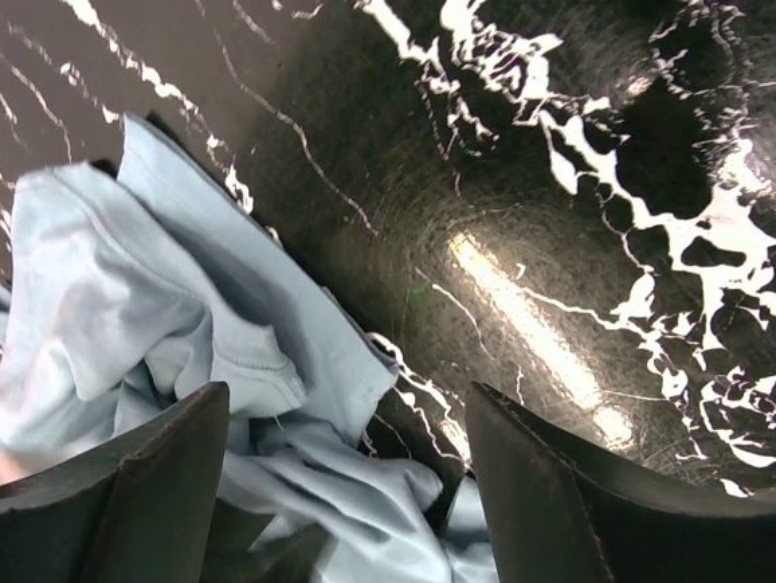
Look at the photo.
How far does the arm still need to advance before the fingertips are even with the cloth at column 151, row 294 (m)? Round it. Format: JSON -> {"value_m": 0.12}
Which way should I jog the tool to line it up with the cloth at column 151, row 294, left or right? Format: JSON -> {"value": "left"}
